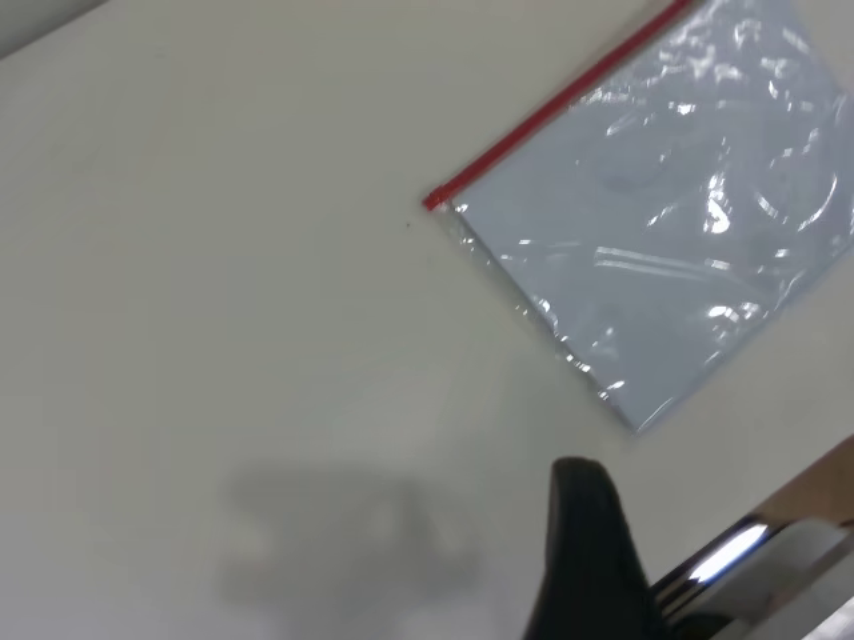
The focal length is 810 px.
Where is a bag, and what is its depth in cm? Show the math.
Pixel: (667, 226)
Endpoints: (584, 77), (788, 301)
Apparent size = √((788 - 584)² + (301 - 77)²) = 303 px
True size ≈ 22.8 cm
Distance from the camera = focal length × true size / apparent size = 810 × 22.8 / 303 = 61.0 cm
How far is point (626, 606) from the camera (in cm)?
8.7
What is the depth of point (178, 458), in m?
0.560
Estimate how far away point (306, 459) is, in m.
0.569
